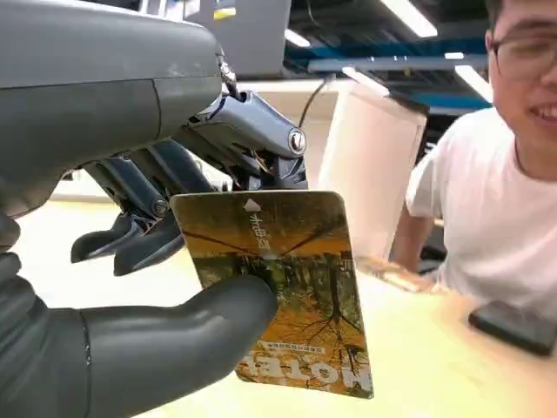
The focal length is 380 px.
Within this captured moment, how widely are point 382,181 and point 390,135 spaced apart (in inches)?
2.69

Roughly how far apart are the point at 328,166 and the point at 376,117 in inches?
3.95

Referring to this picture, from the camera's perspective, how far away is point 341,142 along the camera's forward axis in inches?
19.50

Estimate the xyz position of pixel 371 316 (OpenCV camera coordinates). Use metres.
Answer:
(0.091, 0.105, 0.371)

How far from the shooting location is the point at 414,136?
1.917 feet

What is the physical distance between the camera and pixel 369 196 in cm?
55.9

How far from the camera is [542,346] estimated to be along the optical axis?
38.3cm

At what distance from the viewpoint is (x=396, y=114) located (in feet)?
1.792

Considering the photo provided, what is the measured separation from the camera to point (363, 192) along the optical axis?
54.7 centimetres

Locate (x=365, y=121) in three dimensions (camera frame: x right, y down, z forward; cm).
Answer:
(11.8, -11.8, 51.2)

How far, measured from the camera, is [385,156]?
0.558 metres

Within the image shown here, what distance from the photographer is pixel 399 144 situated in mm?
569

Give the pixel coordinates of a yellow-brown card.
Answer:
[293,286]
